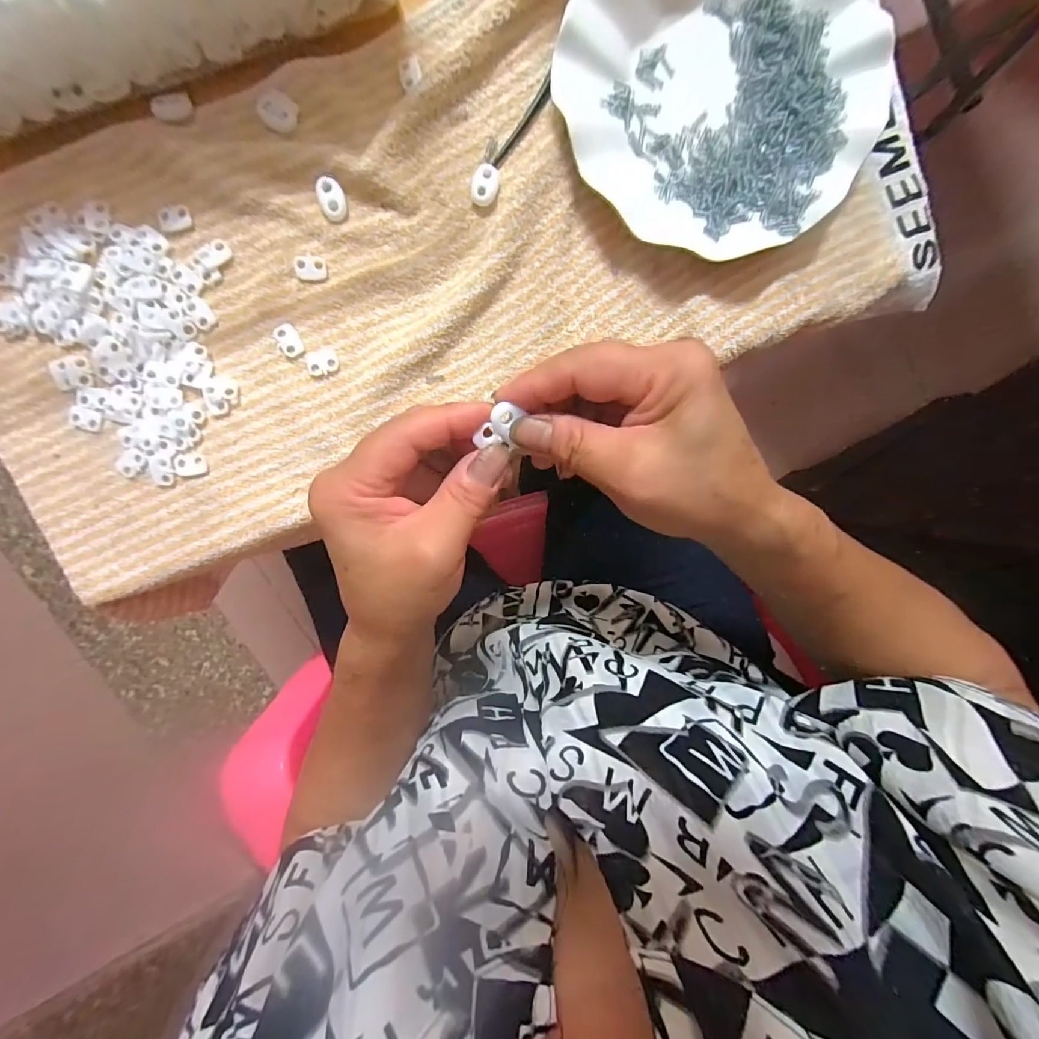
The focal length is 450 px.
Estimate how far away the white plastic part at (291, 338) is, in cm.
27.6
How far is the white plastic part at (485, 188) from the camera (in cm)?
27.0
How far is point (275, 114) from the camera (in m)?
0.258
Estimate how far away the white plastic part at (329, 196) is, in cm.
26.6
